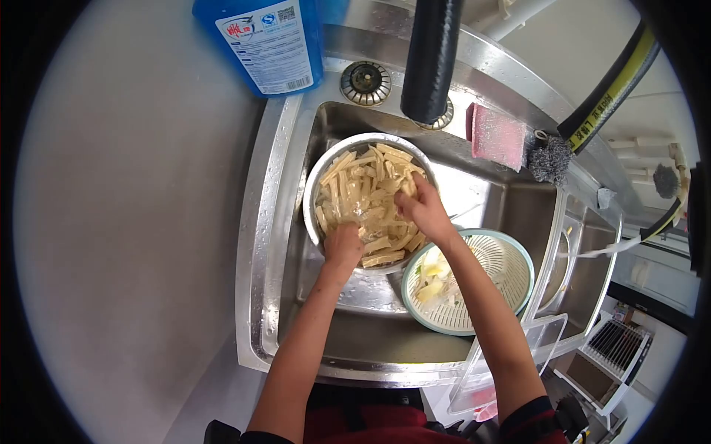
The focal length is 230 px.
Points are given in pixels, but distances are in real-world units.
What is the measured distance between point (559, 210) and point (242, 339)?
0.682 metres

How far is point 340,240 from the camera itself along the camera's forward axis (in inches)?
15.23

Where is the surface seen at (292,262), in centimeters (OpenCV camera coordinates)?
(-14.1, 9.1, 49.2)

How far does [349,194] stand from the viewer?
1.453 ft

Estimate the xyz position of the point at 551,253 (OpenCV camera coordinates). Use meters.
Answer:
(0.431, 0.072, 0.360)

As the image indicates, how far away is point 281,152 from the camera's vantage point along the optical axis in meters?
0.293

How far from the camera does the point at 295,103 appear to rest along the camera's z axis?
0.936 ft

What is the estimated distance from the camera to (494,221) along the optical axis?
538mm

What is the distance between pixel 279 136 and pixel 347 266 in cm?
22.3

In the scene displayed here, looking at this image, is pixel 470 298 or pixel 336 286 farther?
pixel 336 286

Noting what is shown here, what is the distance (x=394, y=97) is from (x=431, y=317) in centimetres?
49.0

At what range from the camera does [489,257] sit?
466 millimetres

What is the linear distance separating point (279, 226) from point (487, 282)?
11.64 inches

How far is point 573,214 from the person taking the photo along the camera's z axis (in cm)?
60.4

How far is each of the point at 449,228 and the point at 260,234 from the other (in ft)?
0.878

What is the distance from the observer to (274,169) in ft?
0.964

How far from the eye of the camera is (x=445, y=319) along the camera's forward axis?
50.8cm

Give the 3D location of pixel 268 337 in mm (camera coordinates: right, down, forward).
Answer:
(-150, 198, 333)

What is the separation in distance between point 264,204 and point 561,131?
0.545 metres
